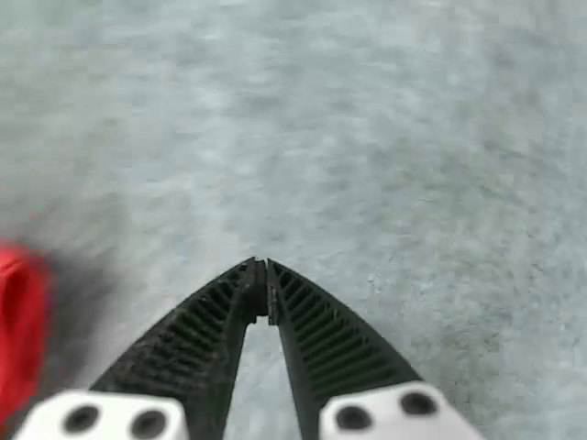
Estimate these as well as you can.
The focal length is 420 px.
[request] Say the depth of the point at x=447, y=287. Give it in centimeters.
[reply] 19.2 cm
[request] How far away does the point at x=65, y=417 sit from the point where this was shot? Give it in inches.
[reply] 2.8 in
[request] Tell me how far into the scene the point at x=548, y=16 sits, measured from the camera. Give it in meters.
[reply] 0.185 m
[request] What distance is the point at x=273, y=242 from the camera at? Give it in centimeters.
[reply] 18.1 cm
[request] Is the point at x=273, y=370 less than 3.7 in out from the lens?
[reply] nope
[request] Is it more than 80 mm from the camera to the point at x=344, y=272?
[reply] yep
